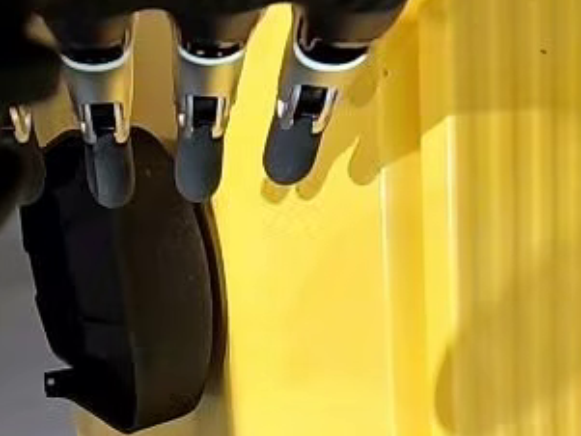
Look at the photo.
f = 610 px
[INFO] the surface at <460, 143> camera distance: 0.137 metres
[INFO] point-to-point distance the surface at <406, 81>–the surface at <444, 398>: 0.070 metres
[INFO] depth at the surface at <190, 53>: 0.135 metres
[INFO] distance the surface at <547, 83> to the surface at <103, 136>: 0.102 metres
